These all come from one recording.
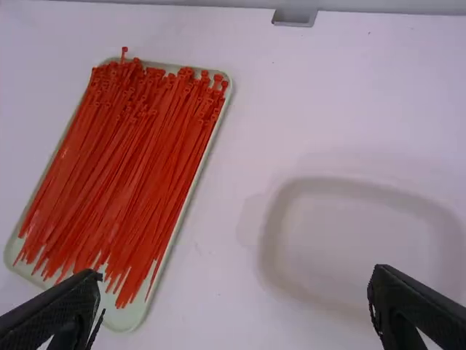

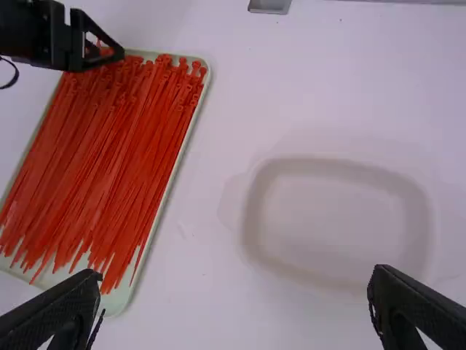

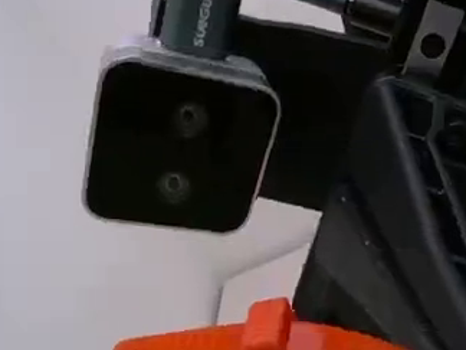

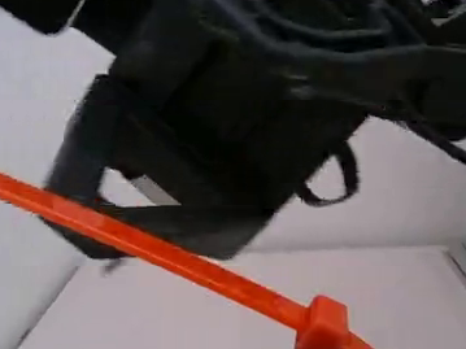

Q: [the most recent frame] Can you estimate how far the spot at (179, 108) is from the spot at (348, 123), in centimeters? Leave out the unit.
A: 5
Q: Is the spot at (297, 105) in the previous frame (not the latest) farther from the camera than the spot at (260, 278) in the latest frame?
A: No.
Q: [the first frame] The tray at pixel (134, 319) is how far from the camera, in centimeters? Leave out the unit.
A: 35
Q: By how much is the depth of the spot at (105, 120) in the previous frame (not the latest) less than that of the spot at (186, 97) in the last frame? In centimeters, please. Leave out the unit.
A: 3
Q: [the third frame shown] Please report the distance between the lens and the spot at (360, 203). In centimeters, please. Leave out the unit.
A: 12
